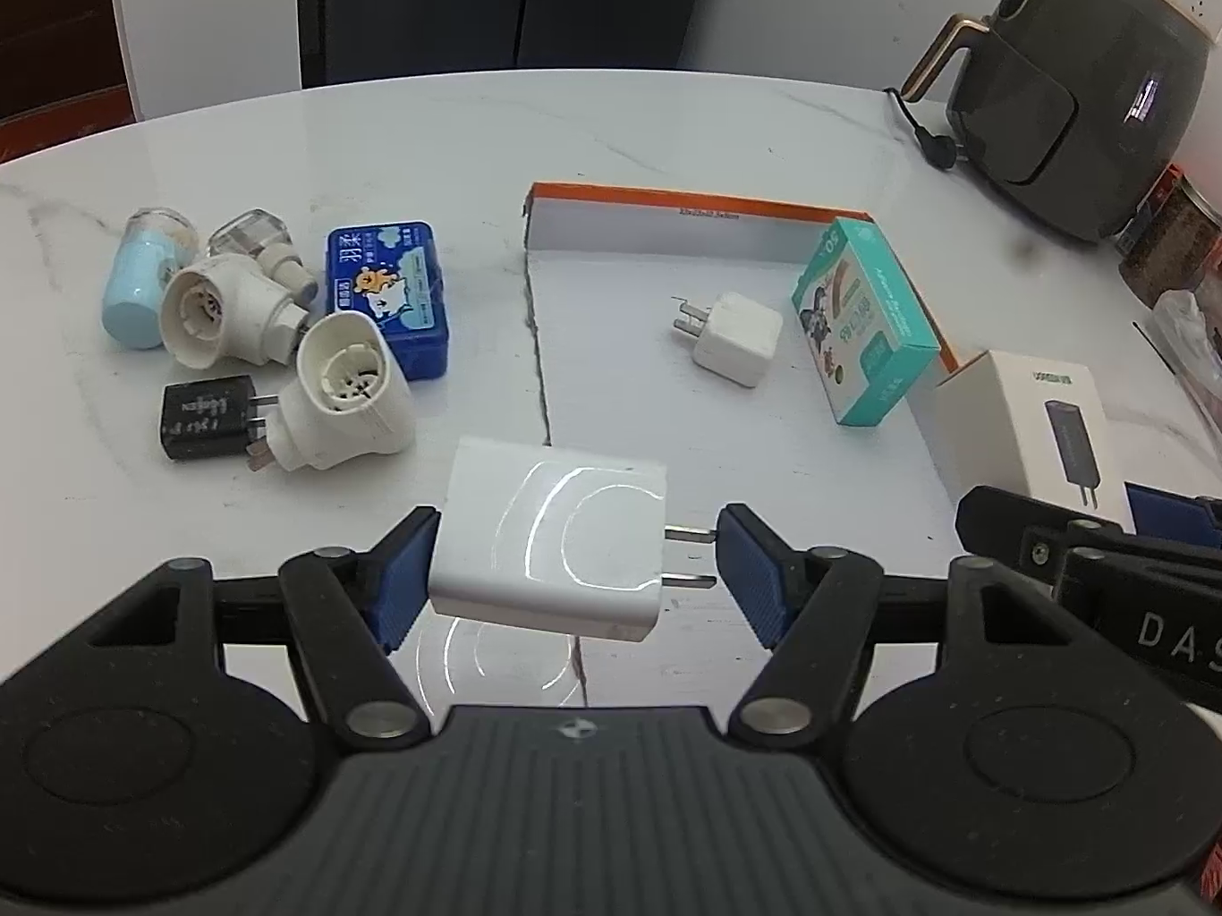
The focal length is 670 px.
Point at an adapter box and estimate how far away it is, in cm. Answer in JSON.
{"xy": [1033, 428], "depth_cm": 15.0}
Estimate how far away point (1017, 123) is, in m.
0.523
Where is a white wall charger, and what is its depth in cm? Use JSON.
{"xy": [555, 549], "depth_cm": 13.2}
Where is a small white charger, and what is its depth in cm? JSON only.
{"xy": [734, 339], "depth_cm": 33.6}
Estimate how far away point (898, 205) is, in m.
0.521
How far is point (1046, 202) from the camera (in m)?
0.538
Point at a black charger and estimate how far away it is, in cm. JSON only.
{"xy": [207, 421], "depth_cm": 26.2}
